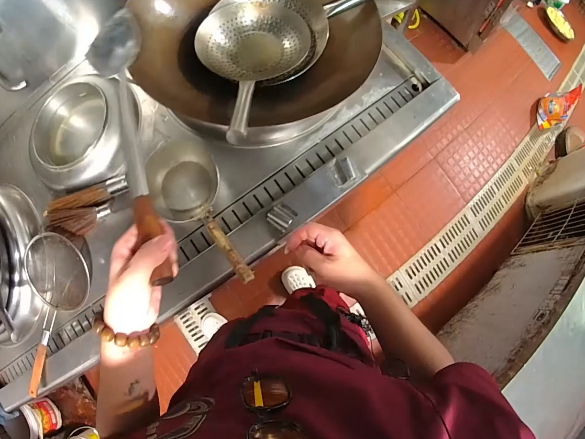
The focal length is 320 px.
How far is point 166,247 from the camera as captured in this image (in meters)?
0.297

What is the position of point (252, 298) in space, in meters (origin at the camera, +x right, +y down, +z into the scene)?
(-0.178, 0.366, 1.442)

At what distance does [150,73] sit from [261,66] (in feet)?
0.920

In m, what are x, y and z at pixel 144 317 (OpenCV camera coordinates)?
(-0.154, 0.106, 0.305)

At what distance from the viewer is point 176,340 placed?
139.0 centimetres

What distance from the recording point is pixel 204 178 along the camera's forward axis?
0.732 meters

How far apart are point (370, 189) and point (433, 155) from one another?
1.455 feet

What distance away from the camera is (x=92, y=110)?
2.554 ft

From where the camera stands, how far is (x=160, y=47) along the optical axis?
0.619 metres

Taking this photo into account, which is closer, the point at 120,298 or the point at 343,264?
the point at 120,298

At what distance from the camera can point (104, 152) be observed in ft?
2.252

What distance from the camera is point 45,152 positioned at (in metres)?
0.724

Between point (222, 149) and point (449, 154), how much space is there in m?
1.324

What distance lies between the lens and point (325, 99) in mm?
597

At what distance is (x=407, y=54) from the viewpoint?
79.1 cm

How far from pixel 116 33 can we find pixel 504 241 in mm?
1965

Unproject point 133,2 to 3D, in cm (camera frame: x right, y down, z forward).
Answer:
(-35.5, -52.3, 56.9)

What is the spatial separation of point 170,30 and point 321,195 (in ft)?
1.768

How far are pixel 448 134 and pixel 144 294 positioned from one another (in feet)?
5.815
